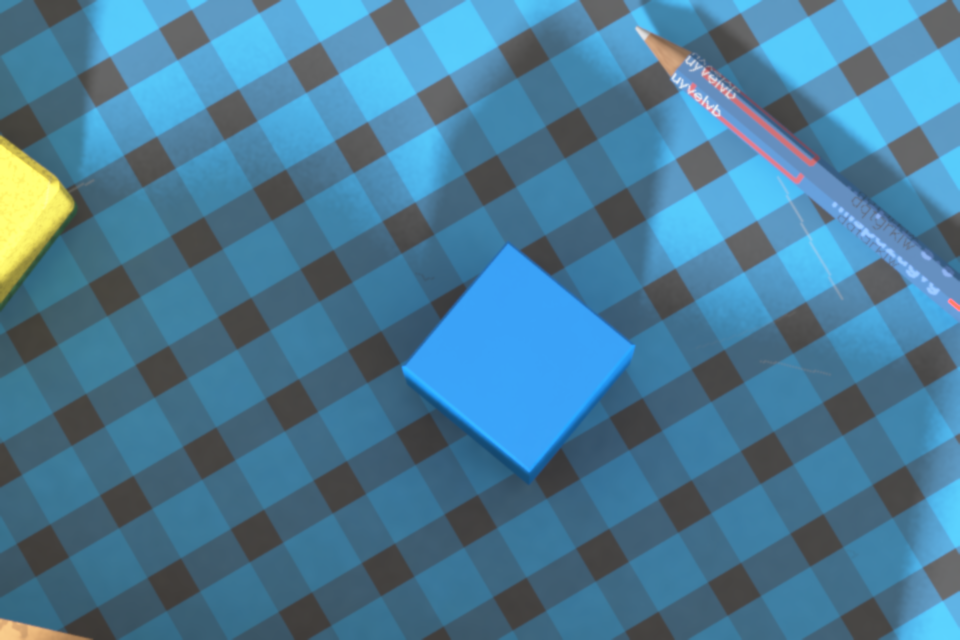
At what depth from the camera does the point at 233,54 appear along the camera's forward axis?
34.97 inches

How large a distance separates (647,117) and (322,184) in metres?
0.084

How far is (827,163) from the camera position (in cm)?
87.8

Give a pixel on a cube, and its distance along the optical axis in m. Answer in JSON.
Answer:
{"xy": [518, 362], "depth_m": 0.837}

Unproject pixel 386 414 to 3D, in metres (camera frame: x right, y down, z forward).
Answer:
(-0.023, 0.024, 0.876)

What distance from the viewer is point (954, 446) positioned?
873mm

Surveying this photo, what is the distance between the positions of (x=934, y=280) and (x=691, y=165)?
0.223 ft

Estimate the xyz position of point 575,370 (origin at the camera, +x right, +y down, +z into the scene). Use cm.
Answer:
(2.3, 1.2, 83.7)

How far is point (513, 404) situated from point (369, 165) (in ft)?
0.278

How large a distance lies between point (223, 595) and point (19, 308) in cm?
8.9

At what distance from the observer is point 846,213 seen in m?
0.873

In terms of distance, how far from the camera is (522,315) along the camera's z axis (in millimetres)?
839

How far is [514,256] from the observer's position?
840 millimetres

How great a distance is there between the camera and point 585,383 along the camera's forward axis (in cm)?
83.6

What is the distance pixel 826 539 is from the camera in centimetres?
87.1
